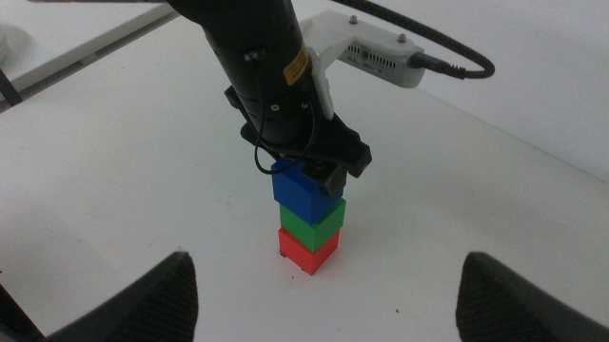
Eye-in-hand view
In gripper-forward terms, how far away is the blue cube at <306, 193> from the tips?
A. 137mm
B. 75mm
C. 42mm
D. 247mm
D.
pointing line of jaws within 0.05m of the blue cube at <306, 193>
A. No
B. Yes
A.
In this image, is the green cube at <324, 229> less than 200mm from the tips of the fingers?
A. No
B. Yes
A.
